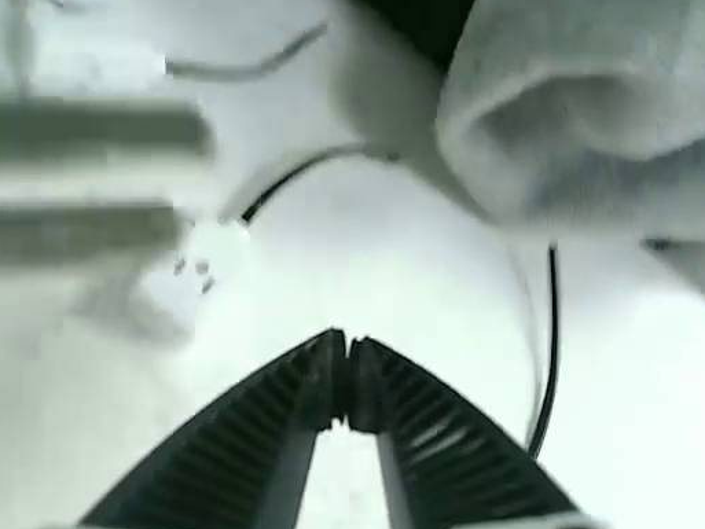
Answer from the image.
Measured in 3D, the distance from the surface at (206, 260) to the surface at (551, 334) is 0.20 metres.
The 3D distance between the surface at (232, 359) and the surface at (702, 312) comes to 0.35 metres.
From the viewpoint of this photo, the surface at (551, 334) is 0.34 metres away.
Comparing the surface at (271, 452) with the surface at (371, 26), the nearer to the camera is the surface at (271, 452).
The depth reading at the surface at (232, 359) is 0.24 metres.
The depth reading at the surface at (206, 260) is 0.24 metres.
